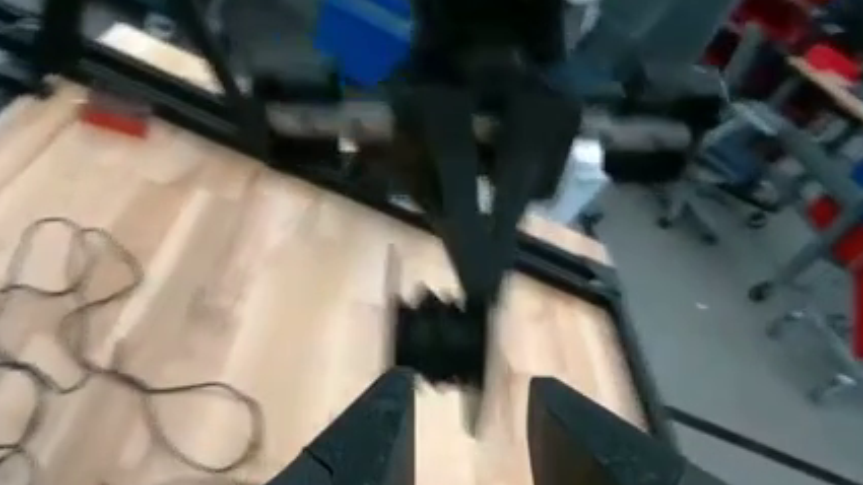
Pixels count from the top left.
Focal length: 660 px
**Question:** Quick check: fingertips to the small black flanged spool at pixel column 439, row 327, along the approach axis, how far?
A: 11.3 centimetres
B: 21.9 centimetres
**Answer:** A

